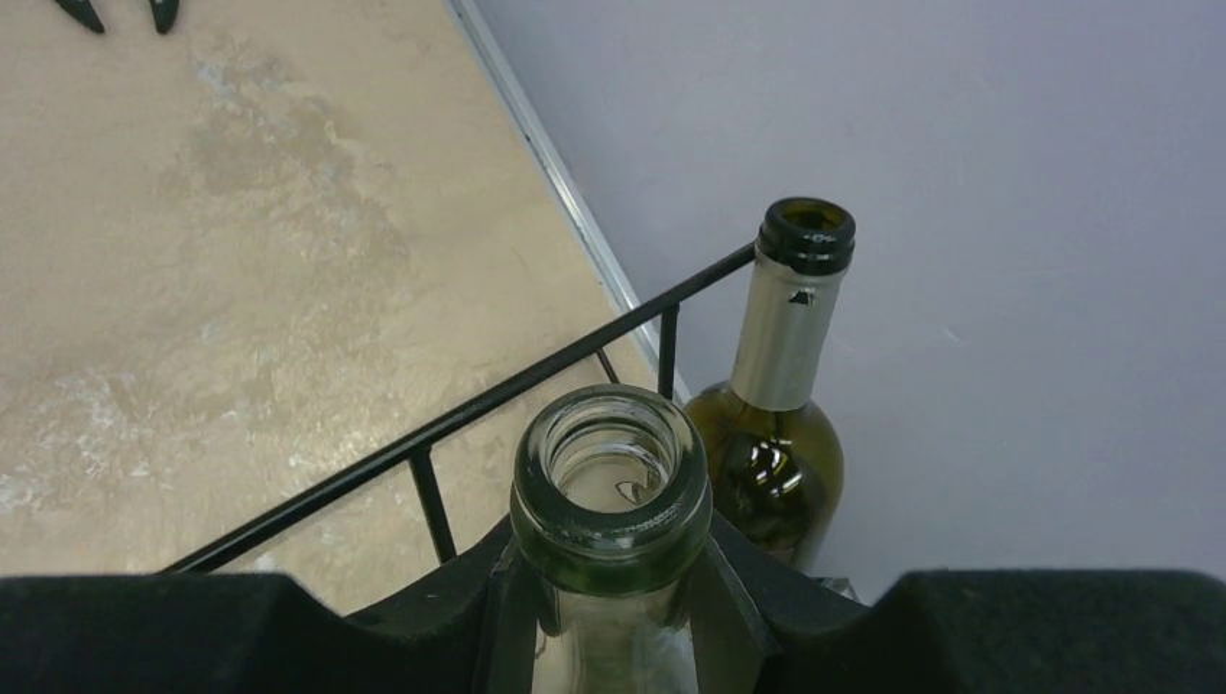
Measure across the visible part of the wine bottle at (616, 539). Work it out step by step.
True size ~ 2.9 cm
Edge pixels: (515, 539), (706, 539)
Size in the image = 706 - 515 = 191 px
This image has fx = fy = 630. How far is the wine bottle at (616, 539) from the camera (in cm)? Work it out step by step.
Depth = focal length * true size / size in the image = 630 * 2.9 / 191 = 9.6 cm
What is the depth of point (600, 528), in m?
0.090
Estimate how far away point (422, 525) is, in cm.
33.2
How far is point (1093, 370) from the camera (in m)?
0.275
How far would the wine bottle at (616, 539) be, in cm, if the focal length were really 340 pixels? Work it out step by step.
Depth = focal length * true size / size in the image = 340 * 2.9 / 191 = 5.2 cm
